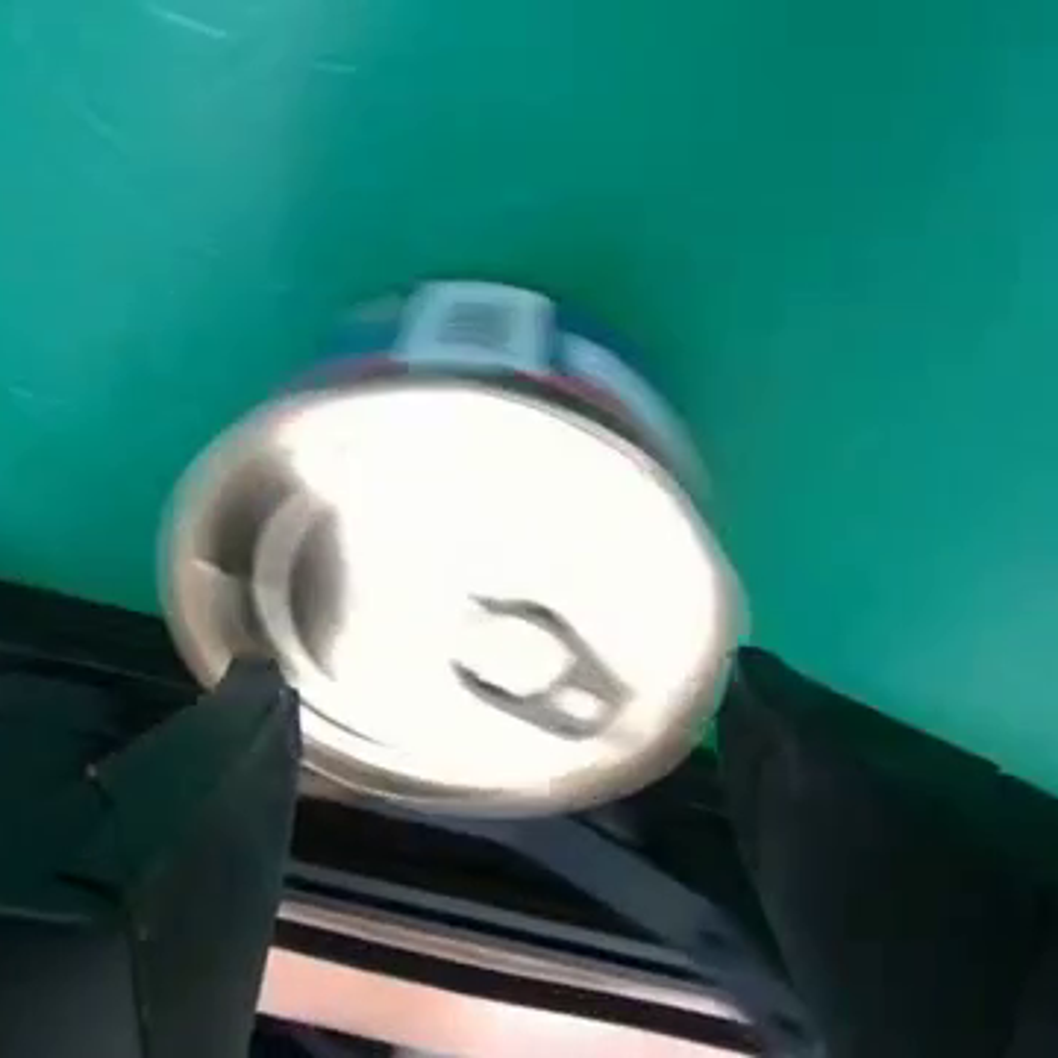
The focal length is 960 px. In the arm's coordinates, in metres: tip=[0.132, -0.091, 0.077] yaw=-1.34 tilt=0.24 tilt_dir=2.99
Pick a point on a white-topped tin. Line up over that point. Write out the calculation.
White-topped tin: pixel (454, 636)
Where the gripper would land: (509, 537)
Offset right in the picture ≈ -0.008 m
Offset up in the picture ≈ -0.019 m
Picture right, in the arm's axes = (cos(yaw), sin(yaw)) = (cos(-1.34), sin(-1.34)) = (0.229, -0.973)
Picture up, in the arm's axes = (-sin(yaw), cos(yaw)) = (0.973, 0.229)
Move = offset right · picture right + offset up · picture up = -0.008 · (0.229, -0.973) + (-0.019) · (0.973, 0.229) = (-0.020, 0.003) m
Target = tip + move = (0.132, -0.091) + (-0.020, 0.003) = (0.112, -0.088) m
Distance to move = √((-0.020)² + 0.003²) = 0.02022 m
Lined up already (within 0.02 m)? 0.02022 ≥ 0.02, so no
